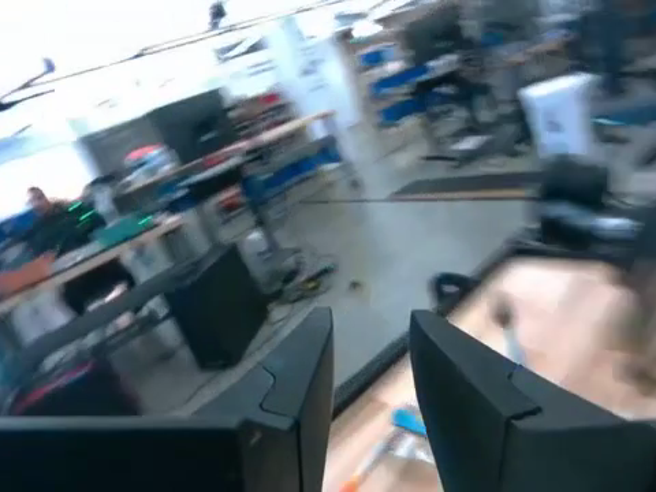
(1) From where this photo was taken, how far away is the point at (3, 127)?
(1) 3.98 m
(2) 2.11 m
Solution: 1
(2) Tell me whether the point at (401, 212) is closer to the camera than the point at (179, 105).
(1) Yes
(2) No
Solution: 2
(3) For this photo, is the point at (524, 41) or the point at (392, 308) closer to the camera?
(1) the point at (524, 41)
(2) the point at (392, 308)
Solution: 2
(4) depth check: the point at (160, 286) vs the point at (559, 23), which is farther
(1) the point at (160, 286)
(2) the point at (559, 23)
Solution: 2
(5) How far apart are the point at (401, 212) and the point at (392, 308) in real space, point to point?
(1) 0.79 m
(2) 1.62 m
Solution: 2
(6) What distance is there between the point at (160, 286) and the point at (524, 41)?
(1) 4.40 m
(2) 2.92 m
Solution: 1
(7) Calculate the distance from the point at (179, 105) to the point at (559, 23).
(1) 3.96 m
(2) 2.31 m
Solution: 1
